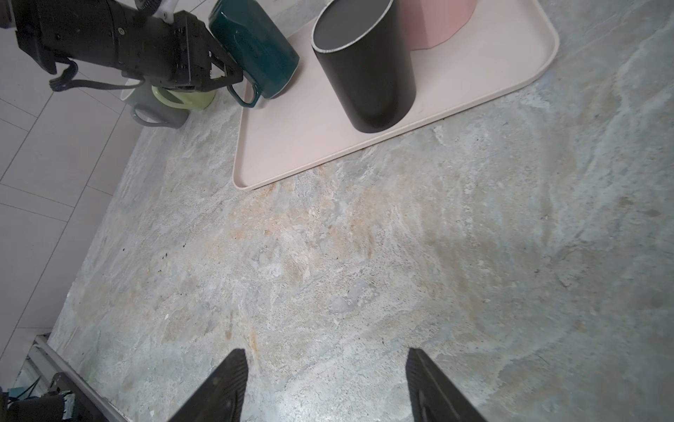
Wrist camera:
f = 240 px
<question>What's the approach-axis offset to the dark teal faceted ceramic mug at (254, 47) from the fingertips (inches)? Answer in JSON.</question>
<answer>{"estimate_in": 13.6}</answer>
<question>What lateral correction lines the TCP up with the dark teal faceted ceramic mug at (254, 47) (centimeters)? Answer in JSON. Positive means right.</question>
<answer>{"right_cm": -10.6}</answer>
